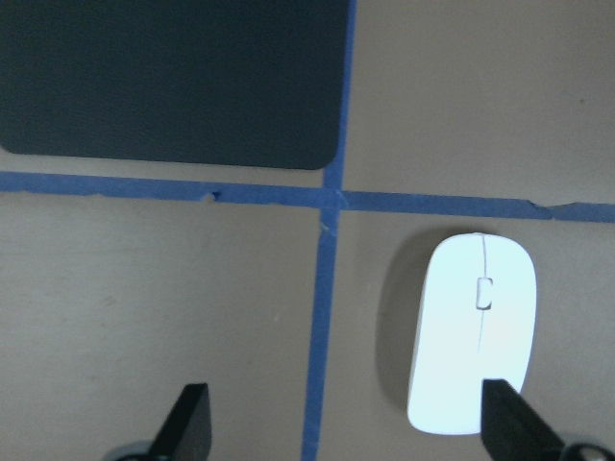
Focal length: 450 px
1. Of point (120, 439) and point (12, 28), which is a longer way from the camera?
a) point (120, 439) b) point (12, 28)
a
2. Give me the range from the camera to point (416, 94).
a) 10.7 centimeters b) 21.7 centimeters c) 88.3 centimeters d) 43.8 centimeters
b
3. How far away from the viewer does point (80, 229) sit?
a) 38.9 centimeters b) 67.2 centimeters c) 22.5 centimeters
c
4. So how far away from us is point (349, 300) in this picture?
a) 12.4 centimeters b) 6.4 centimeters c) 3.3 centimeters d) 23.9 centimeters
d
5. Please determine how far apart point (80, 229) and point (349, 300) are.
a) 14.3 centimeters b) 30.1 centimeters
a
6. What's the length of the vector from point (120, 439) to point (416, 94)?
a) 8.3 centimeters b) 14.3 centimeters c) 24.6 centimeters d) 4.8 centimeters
c
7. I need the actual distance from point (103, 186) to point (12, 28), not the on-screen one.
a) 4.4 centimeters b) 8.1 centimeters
b
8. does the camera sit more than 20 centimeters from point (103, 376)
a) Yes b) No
a
